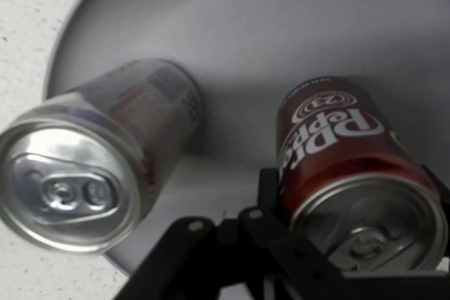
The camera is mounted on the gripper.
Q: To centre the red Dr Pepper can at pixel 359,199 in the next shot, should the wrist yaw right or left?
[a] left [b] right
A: b
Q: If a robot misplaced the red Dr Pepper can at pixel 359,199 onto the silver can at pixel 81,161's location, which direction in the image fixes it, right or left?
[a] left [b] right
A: b
